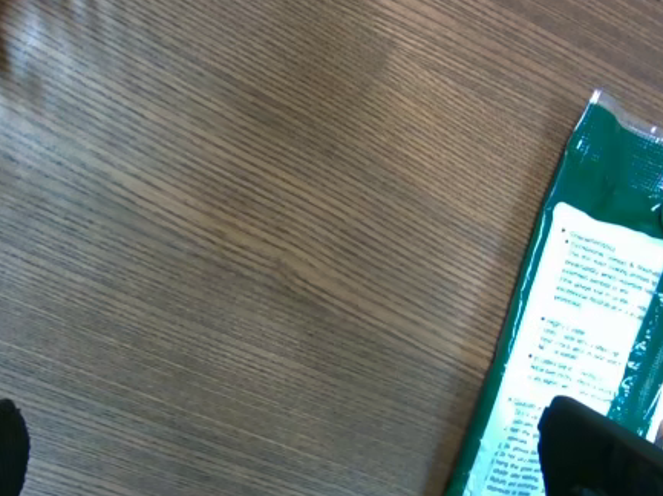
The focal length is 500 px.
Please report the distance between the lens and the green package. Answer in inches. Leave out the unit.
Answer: 8.0
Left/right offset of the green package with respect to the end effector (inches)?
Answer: right: 5.7
